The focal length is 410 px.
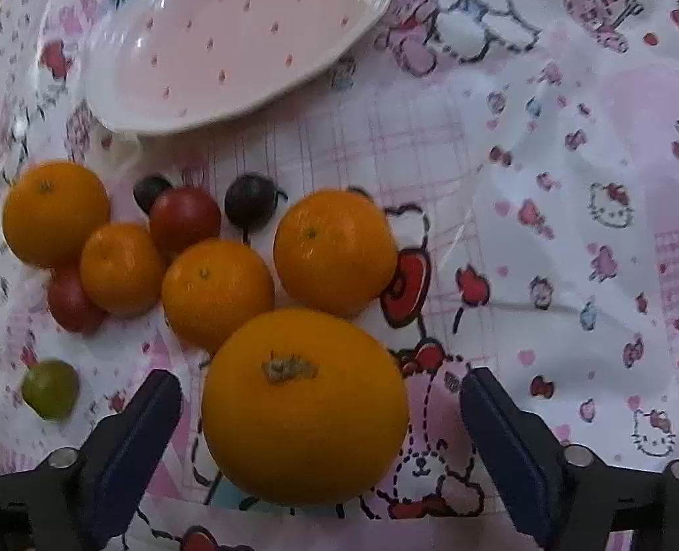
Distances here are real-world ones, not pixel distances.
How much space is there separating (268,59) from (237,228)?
3.93 inches

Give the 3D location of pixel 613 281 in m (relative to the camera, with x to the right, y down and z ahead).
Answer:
(0.095, 0.003, 0.118)

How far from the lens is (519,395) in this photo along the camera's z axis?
11.7 cm

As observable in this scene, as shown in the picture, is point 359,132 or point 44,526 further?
point 359,132

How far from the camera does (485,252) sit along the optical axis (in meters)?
0.134

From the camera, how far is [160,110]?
7.79 inches

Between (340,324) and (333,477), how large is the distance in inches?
1.70

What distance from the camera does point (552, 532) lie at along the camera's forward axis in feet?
0.181

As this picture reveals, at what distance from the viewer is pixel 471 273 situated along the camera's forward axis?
0.135 m

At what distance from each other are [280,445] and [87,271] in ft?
0.423

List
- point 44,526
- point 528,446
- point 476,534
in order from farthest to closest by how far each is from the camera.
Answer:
point 476,534 > point 528,446 > point 44,526

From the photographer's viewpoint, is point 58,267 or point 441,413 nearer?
point 441,413

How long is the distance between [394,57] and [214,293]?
5.19 inches

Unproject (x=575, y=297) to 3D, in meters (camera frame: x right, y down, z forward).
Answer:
(0.079, 0.008, 0.120)

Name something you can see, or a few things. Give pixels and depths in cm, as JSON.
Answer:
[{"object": "big orange", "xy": [304, 408], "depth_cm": 9.5}]

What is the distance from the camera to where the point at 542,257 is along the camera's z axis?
12.7 centimetres

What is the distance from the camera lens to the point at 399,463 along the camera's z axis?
0.396ft

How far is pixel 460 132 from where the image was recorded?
0.152m
